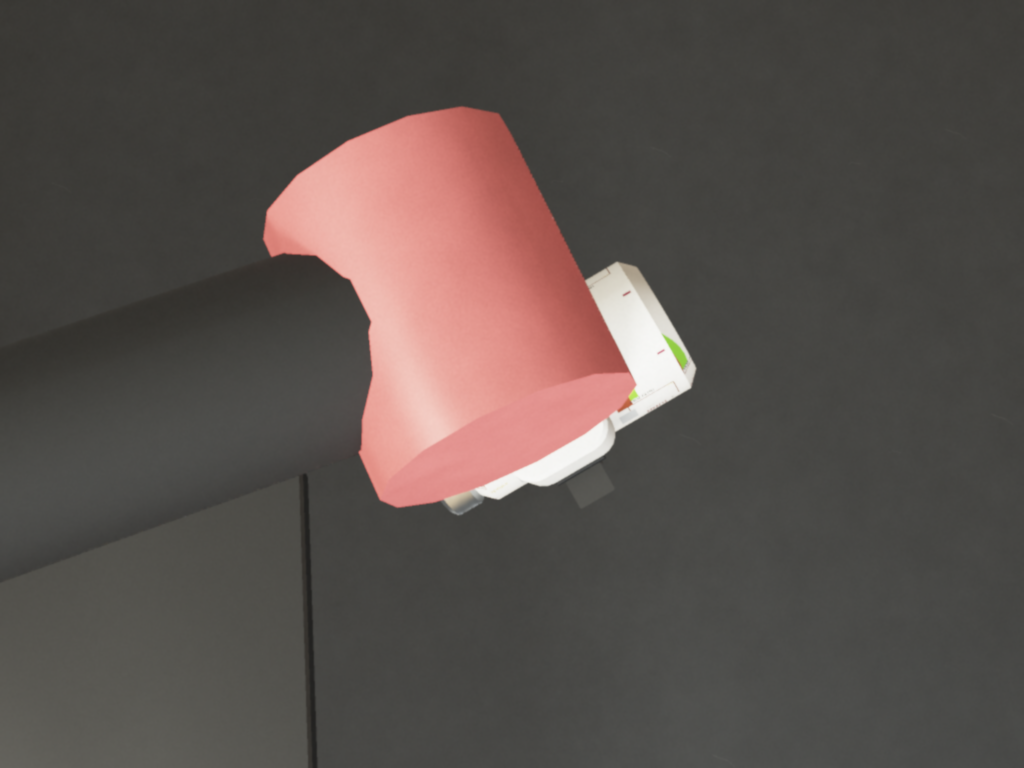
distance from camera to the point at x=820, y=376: 171 cm.
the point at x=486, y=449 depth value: 48 cm.
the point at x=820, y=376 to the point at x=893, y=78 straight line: 36 cm.
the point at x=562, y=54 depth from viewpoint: 182 cm.
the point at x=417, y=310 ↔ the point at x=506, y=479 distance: 26 cm.
